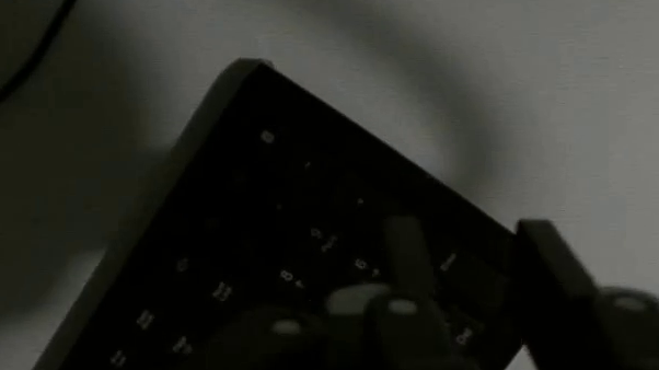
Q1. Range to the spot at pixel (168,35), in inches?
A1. 12.6 in.

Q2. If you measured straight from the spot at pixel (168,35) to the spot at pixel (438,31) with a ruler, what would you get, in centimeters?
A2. 10.7 cm.

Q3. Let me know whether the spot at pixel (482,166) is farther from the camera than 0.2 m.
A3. Yes.

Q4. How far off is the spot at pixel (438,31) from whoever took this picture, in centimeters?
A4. 30.2 cm.

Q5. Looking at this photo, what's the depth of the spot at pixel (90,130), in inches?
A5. 12.9 in.

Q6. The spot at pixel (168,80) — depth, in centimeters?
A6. 32.1 cm.

